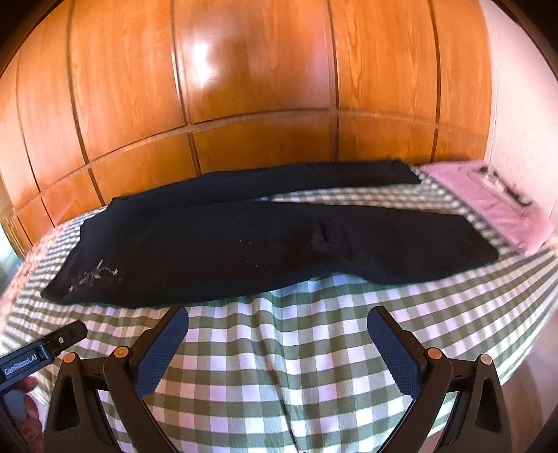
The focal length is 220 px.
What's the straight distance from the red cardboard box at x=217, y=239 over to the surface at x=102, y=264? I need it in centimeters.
I don't see any red cardboard box in this image.

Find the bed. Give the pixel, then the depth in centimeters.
x=279, y=366, 15.5 centimetres

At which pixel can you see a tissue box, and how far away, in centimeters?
I can't spot any tissue box.

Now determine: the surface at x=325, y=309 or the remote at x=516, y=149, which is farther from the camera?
I can't tell, because I don't see any remote.

